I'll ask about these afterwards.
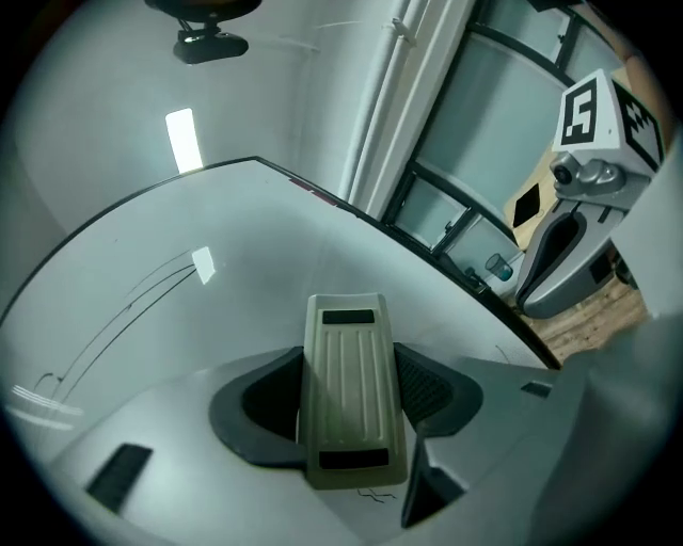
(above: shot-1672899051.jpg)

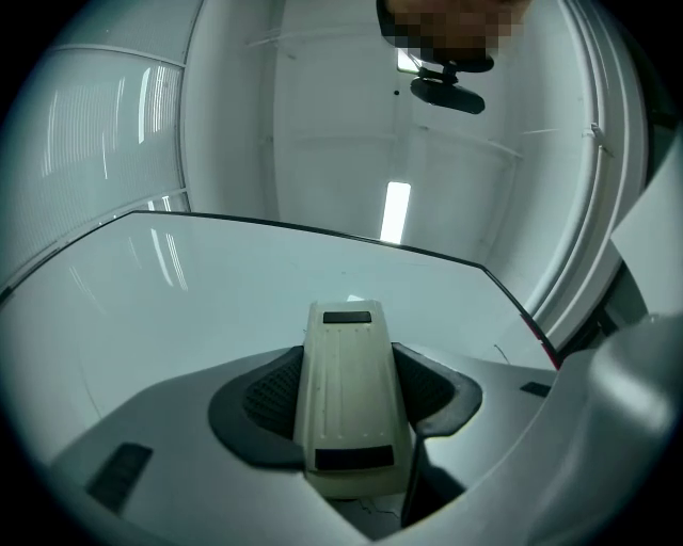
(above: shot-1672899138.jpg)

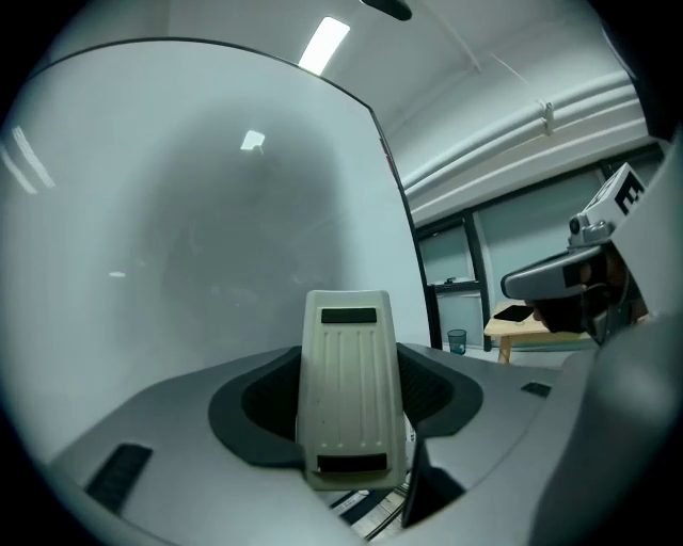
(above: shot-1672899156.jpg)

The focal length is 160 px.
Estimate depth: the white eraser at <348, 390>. 2.9 in
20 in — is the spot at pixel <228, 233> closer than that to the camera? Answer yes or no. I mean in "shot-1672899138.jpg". yes
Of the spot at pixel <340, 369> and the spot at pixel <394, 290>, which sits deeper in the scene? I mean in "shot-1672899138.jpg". the spot at pixel <394, 290>
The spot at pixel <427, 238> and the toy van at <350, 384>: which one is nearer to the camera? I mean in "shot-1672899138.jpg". the toy van at <350, 384>
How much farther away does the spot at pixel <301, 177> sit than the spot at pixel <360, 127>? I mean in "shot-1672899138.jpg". 14.1 in
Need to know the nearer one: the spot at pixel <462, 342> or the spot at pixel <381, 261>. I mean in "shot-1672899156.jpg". the spot at pixel <381, 261>
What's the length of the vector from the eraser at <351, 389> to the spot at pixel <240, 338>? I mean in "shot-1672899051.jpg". 3.7 in
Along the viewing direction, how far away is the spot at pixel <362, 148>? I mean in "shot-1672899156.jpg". 11.4 in
